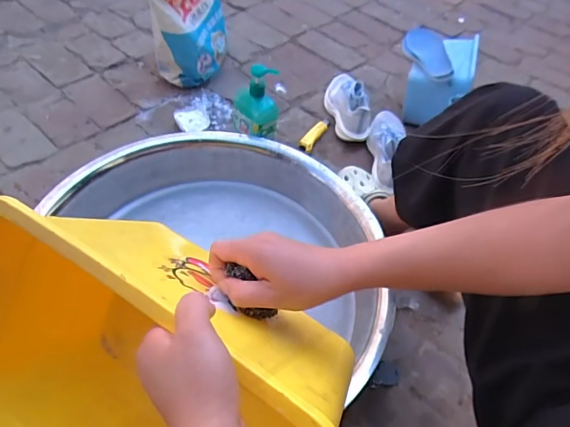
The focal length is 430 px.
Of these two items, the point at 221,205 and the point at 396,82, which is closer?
the point at 221,205

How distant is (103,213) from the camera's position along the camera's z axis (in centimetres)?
85.2

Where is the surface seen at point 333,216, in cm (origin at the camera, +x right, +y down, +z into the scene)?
(9.7, 0.6, 86.7)

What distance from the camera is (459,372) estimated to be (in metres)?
0.798

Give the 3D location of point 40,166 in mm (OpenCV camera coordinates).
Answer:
(-580, -113, 1027)

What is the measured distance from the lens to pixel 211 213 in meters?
0.909

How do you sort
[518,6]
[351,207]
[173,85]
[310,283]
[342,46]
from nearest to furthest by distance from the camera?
[310,283]
[351,207]
[173,85]
[342,46]
[518,6]

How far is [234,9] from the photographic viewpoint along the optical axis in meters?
1.578

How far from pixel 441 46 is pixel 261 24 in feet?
2.223

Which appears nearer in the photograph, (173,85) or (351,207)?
(351,207)

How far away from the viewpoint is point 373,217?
0.799 metres

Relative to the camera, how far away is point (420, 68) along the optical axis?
43.06 inches

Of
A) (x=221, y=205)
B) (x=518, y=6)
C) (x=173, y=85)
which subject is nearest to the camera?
(x=221, y=205)

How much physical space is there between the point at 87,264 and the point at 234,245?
12.2 centimetres

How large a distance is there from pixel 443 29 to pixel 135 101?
112.8 cm

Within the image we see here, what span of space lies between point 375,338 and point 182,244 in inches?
12.85

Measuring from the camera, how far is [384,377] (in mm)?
776

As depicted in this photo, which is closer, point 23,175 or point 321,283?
point 321,283

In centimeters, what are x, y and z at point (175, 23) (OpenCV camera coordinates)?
(-28.6, -49.5, 112.7)

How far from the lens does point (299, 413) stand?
28.0cm

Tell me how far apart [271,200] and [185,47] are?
53.7 cm

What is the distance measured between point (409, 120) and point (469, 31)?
0.626m

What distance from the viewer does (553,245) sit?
35.2cm
